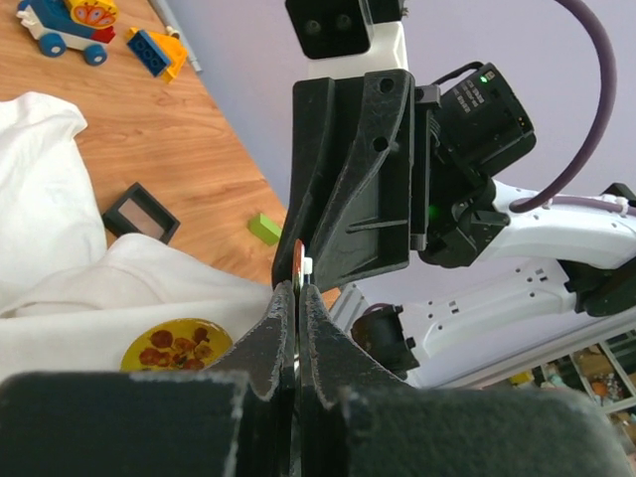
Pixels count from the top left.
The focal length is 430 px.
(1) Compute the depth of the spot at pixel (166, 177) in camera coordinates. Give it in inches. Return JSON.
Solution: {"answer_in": 22.1}
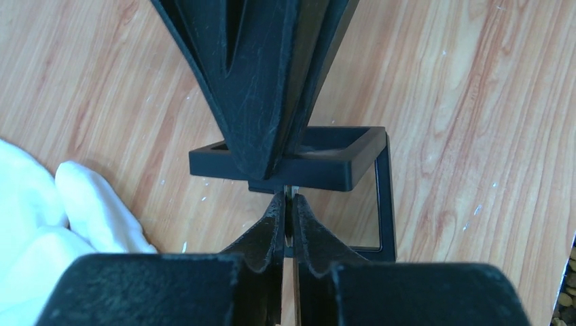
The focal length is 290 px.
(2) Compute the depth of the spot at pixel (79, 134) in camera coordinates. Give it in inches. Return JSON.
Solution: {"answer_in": 10.4}
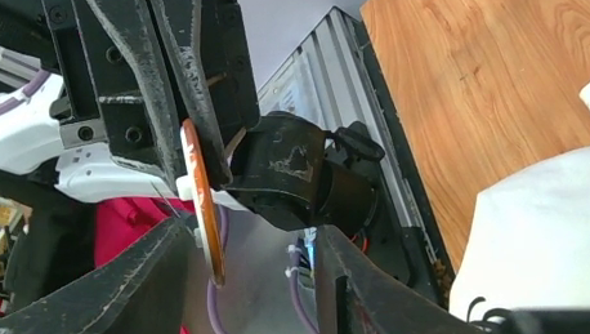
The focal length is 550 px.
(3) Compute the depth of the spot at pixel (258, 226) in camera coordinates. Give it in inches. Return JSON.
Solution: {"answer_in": 26.6}
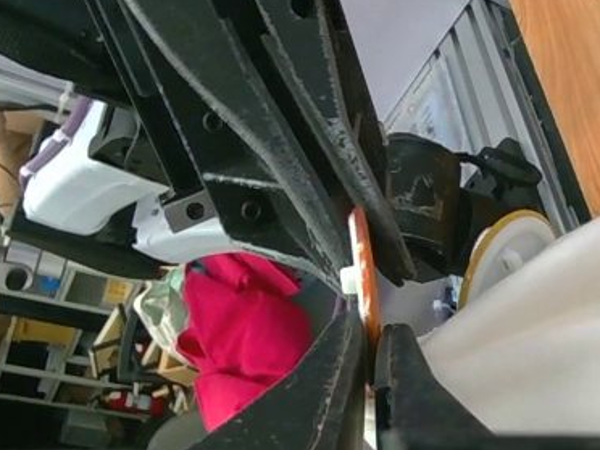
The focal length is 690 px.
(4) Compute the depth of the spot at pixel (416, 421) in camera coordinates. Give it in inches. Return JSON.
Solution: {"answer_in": 3.4}
